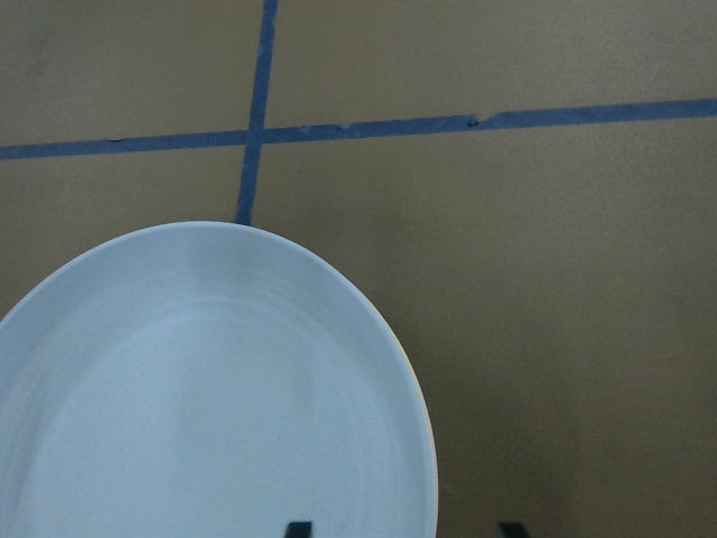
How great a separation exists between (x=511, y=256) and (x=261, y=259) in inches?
4.70

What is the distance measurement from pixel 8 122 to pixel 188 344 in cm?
22.4

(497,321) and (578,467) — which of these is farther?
(497,321)

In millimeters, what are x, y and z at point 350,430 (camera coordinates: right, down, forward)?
(-4, 71, 226)

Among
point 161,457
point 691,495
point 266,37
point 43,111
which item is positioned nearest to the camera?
point 691,495

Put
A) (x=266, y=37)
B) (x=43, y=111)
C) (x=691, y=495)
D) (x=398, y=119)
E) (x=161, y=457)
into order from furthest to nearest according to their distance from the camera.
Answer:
(x=43, y=111), (x=266, y=37), (x=398, y=119), (x=161, y=457), (x=691, y=495)

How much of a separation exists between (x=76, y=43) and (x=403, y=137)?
0.25m

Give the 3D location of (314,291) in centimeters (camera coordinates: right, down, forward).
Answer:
(-2.1, 1.1, 23.7)

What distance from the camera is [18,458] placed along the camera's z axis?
0.816 feet

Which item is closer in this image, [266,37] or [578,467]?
[578,467]

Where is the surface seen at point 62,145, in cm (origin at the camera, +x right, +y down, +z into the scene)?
(-19.0, -7.8, 33.0)

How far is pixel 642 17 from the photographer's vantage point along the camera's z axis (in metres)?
0.27

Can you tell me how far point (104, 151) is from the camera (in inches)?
12.66

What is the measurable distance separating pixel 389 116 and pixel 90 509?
247 millimetres

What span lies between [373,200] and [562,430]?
142 mm

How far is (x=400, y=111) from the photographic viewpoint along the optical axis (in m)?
0.29

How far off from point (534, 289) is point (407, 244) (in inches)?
2.56

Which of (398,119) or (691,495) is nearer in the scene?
(691,495)

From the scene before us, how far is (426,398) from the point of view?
0.775ft

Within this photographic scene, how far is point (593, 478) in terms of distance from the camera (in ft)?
0.70

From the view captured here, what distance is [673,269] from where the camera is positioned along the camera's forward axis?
0.766 ft

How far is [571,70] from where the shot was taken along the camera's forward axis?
10.75 inches

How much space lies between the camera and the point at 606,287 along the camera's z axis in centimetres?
23.7
